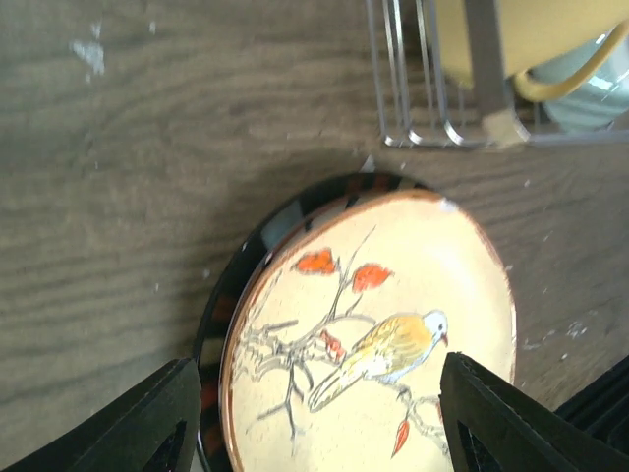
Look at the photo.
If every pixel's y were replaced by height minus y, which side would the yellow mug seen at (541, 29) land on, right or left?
Right.

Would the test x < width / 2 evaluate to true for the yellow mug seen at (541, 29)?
No.

